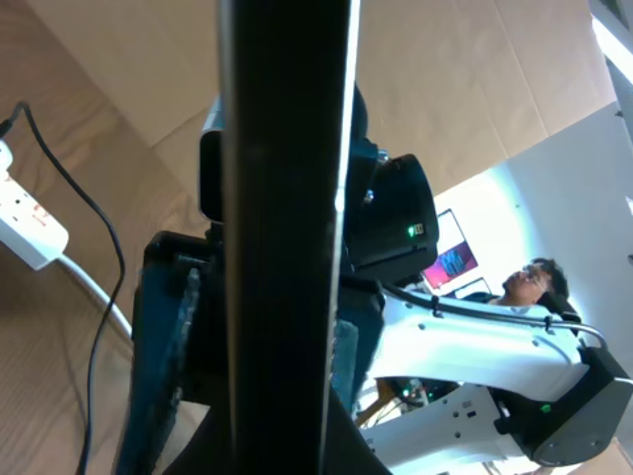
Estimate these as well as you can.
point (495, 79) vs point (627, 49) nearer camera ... point (495, 79)
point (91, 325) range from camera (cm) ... 48.7
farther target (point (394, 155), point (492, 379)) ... point (394, 155)
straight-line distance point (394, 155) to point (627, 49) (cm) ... 253.4
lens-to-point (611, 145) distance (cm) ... 341.5
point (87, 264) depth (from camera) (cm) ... 53.2
